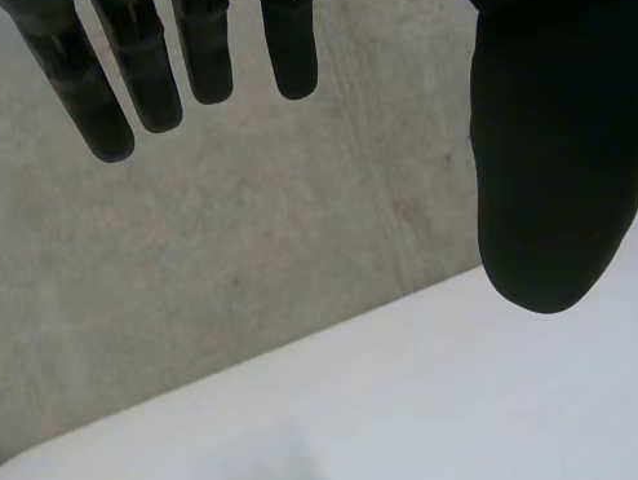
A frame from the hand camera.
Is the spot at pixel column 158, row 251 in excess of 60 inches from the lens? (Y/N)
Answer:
N
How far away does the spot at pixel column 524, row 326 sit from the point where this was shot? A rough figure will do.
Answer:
21 inches
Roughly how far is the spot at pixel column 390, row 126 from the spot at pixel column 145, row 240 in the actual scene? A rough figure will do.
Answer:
13 inches
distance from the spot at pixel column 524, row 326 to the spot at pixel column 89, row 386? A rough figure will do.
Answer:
20 inches
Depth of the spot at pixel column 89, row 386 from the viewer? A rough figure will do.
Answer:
24 inches
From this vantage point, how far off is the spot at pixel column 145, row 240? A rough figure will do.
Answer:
23 inches
